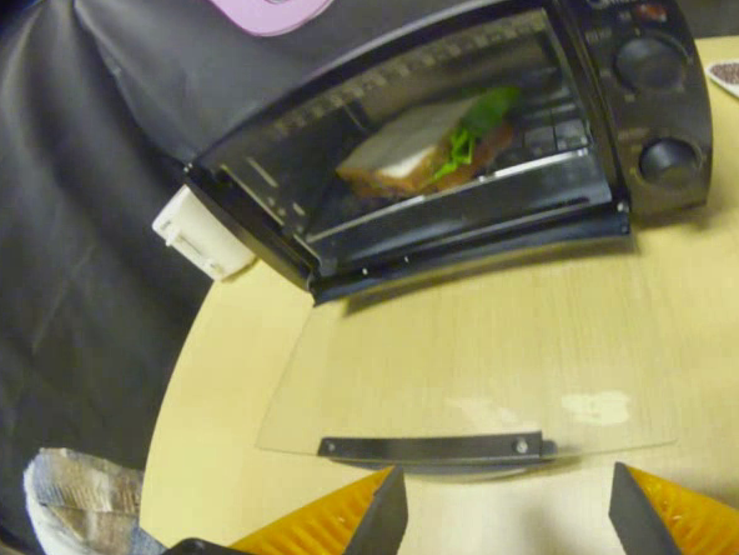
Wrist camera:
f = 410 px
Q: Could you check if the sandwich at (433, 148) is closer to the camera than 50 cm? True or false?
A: True.
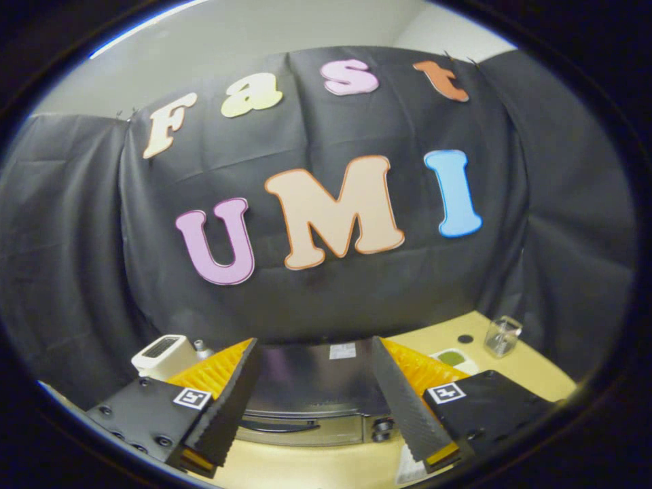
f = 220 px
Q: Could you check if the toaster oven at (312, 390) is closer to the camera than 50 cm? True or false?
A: True.
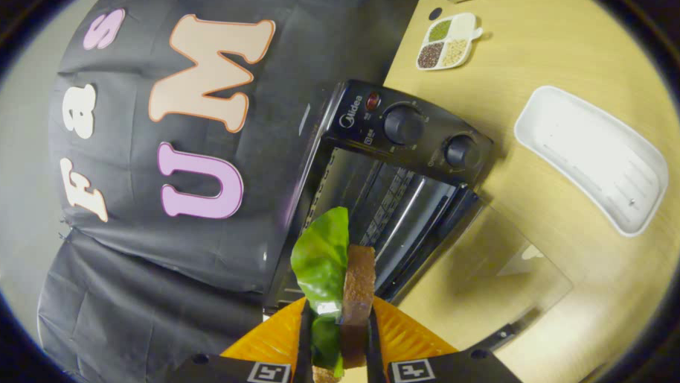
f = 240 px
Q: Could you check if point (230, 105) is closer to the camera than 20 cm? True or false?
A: False.
